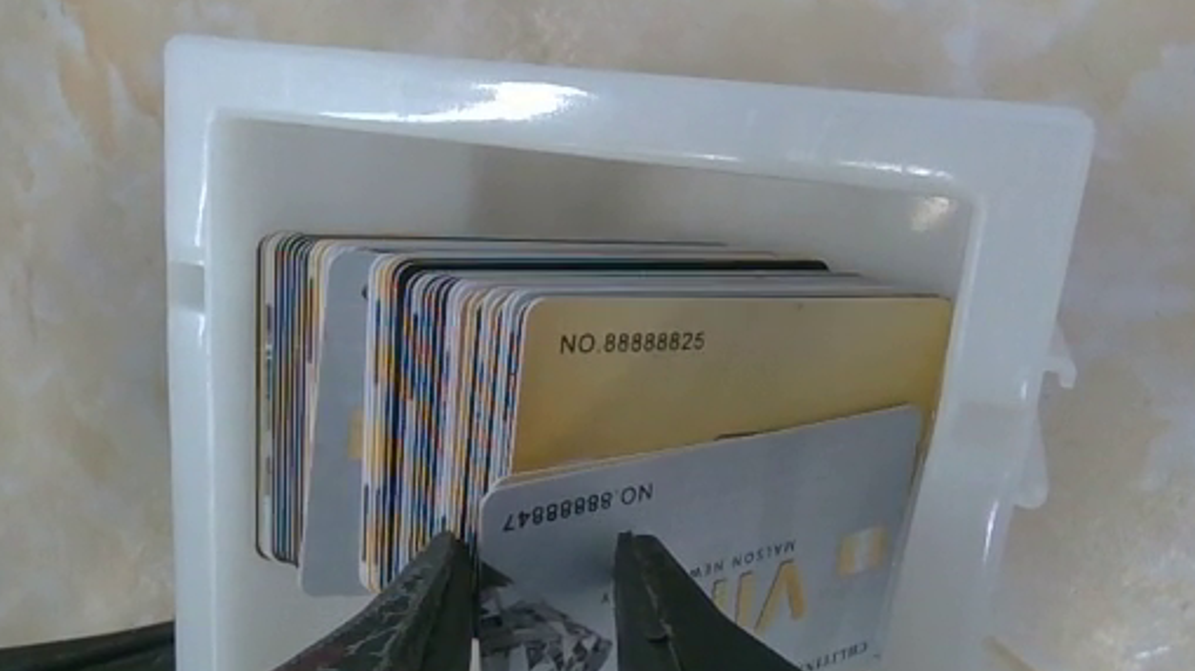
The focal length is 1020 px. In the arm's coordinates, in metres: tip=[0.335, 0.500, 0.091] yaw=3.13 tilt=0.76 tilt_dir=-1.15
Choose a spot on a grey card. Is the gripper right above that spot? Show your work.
Grey card: at (764, 519)
Where the gripper would land: (546, 547)
Error right in the image ≈ 0.027 m
Error up in the image ≈ 0.001 m
Image right, in the arm's axes = (cos(yaw), sin(yaw)) = (cos(3.13), sin(3.13)) = (-1.000, 0.012)
Image up, in the arm's axes = (-sin(yaw), cos(yaw)) = (-0.012, -1.000)
Move = error right * image right + error up * image up = 0.027 * (-1.000, 0.012) + 0.001 * (-0.012, -1.000) = (-0.027, -0.001) m
Target = tip + move = (0.335, 0.500) + (-0.027, -0.001) = (0.308, 0.499) m
Distance to move = sqrt((-0.027)^2 + (-0.001)^2) = 0.027 m
Lined up (within 0.02 m)? 0.027 >= 0.02, so no
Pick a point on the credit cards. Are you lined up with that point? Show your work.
Credit cards: at (611, 367)
Where the gripper would land: (546, 547)
Error right in the image ≈ 0.009 m
Error up in the image ≈ 0.027 m
Image right, in the arm's axes = (cos(yaw), sin(yaw)) = (cos(3.13), sin(3.13)) = (-1.000, 0.012)
Image up, in the arm's axes = (-sin(yaw), cos(yaw)) = (-0.012, -1.000)
Move = error right * image right + error up * image up = 0.009 * (-1.000, 0.012) + 0.027 * (-0.012, -1.000) = (-0.009, -0.027) m
Target = tip + move = (0.335, 0.500) + (-0.009, -0.027) = (0.326, 0.473) m
Distance to move = sqrt((-0.009)^2 + (-0.027)^2) = 0.028 m
Lined up (within 0.02 m)? 0.028 >= 0.02, so no
